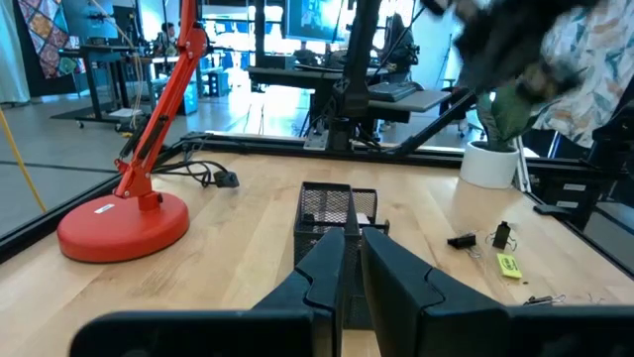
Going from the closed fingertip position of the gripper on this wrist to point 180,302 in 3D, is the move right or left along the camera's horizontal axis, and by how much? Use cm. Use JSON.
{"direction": "left", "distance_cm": 14.4}

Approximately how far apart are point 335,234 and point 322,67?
1.30 m

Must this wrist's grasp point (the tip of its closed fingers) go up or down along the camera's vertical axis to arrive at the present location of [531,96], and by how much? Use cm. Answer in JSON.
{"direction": "up", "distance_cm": 11.4}

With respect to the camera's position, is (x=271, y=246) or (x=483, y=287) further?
(x=271, y=246)

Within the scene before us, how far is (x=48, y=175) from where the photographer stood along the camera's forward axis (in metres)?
2.58

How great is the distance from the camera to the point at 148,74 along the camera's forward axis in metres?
4.11

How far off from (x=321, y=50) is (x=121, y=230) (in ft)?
4.27

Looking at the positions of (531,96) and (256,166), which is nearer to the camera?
(531,96)

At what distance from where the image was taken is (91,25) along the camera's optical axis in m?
3.52

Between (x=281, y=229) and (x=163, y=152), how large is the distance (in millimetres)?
371

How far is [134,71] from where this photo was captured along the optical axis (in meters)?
4.06

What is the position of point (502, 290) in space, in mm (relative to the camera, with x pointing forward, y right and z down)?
(351, 202, 118)

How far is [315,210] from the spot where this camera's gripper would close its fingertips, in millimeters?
224

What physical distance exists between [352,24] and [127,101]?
14.449 feet

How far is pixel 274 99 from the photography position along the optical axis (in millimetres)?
3956

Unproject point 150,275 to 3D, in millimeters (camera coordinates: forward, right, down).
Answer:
(344, -183, 100)

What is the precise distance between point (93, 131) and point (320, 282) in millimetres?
4526

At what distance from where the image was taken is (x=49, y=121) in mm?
3994

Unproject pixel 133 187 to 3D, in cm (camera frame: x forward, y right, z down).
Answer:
(38.5, -22.5, 0.6)

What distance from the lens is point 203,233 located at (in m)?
0.42

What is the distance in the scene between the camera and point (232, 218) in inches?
18.25

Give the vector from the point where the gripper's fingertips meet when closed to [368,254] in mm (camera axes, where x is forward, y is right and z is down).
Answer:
(-17, 4, 2)

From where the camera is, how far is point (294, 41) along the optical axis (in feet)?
4.56

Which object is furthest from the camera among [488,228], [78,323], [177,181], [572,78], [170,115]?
[177,181]

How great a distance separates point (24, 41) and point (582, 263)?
6.06 meters

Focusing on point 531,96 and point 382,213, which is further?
point 382,213

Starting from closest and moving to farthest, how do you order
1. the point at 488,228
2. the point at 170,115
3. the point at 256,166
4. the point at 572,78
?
the point at 572,78 < the point at 170,115 < the point at 488,228 < the point at 256,166
